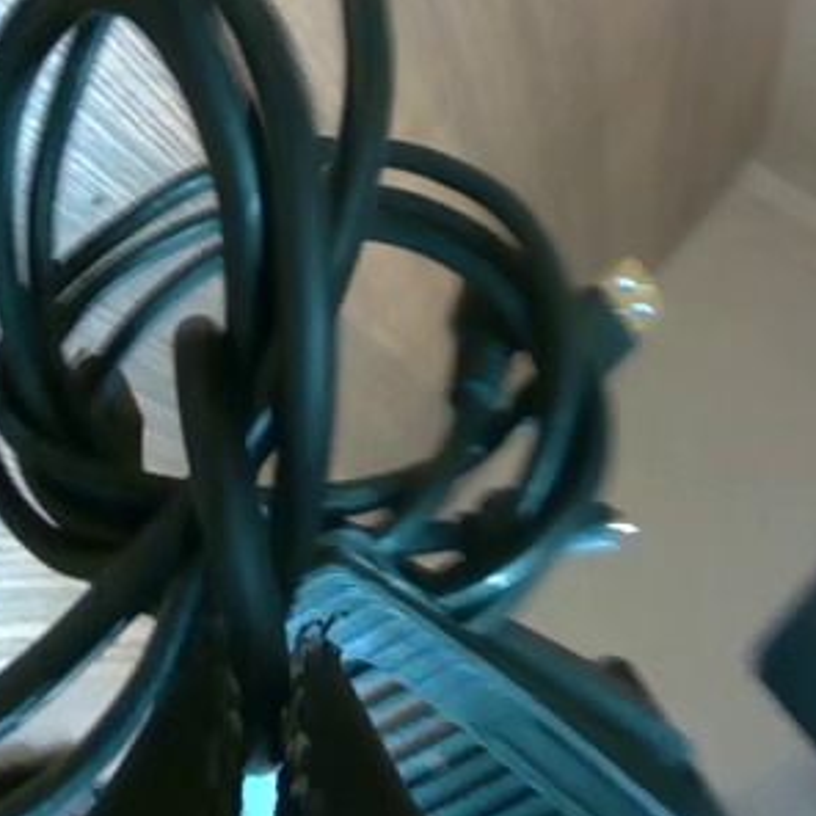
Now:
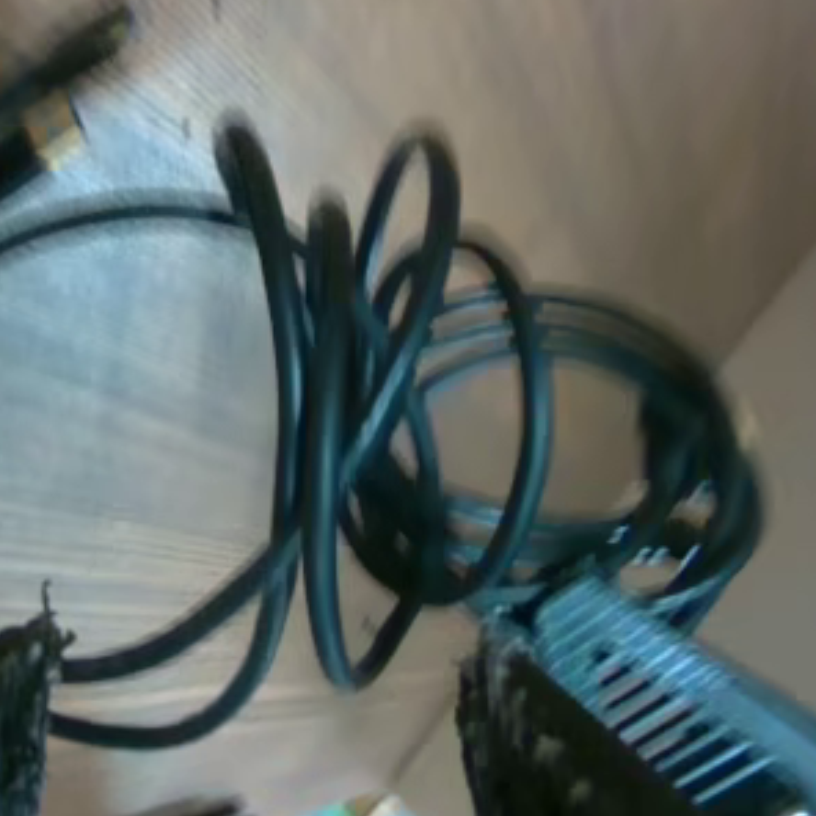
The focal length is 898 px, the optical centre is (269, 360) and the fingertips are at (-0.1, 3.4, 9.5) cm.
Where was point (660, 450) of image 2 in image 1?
[473, 357]
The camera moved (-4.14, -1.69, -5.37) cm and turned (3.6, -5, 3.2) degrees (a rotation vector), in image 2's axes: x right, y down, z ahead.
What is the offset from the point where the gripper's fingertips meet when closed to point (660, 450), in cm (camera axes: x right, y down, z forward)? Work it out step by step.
Match in image 1: (473, 357)
Lens distortion: small
With the camera's turn undone = (473, 357) rotated by (-3.6, 5, -3.2) degrees = (559, 400)
Parallax in x = 559 - 660 = -101 px
Pixels from centre = 559 - 269 = 290 px
Depth = (focal length · move right - pixels from centre · move ahead) / parallax = (898 · (-4.14) - 290 · (-5.37)) / (-101) = (-3717.72 - (-1557.3)) / (-101) = -2160.42 / (-101) = 21.4 cm
Right of the camera = (x - centre x) · depth / focal length = (660 - 269) · 21.4 / 898 = 9.3 cm
Down from the camera = (y - centre y) · depth / focal length = (450 - 360) · 21.4 / 898 = 2.1 cm
From the fingertips = (right, down, depth) - fingertips = (9.3, 2.1, 21.4) - (-0.1, 3.4, 9.5) = (9.4, -1.3, 11.9) cm
Between the fingers? no
